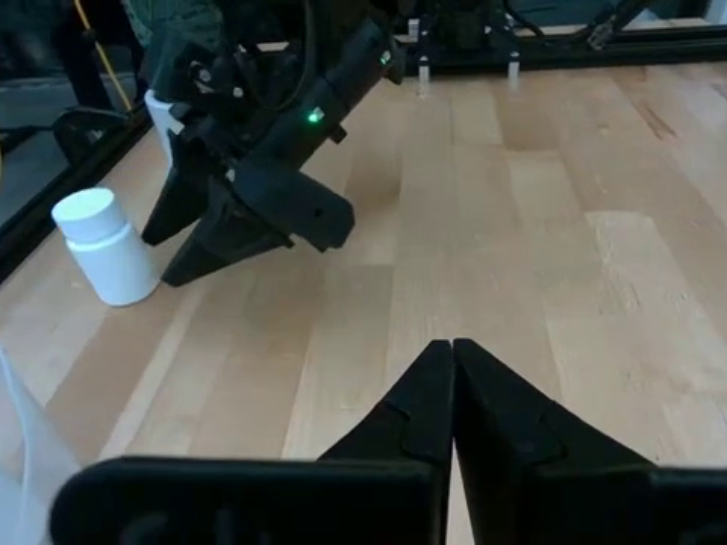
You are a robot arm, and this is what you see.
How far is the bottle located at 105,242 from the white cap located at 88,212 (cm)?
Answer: 2.0 centimeters.
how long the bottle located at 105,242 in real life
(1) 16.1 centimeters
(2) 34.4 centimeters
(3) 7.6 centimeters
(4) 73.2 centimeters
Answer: (3)
